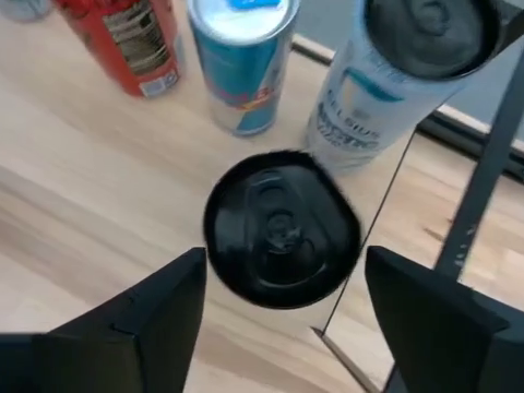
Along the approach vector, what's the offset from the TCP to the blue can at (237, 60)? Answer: 3 inches
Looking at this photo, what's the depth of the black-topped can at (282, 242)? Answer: 5 inches
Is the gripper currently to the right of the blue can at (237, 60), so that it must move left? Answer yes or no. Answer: yes
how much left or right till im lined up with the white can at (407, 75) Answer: 2 inches right
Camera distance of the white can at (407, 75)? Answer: 5 inches
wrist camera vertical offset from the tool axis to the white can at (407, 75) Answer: 2 inches up
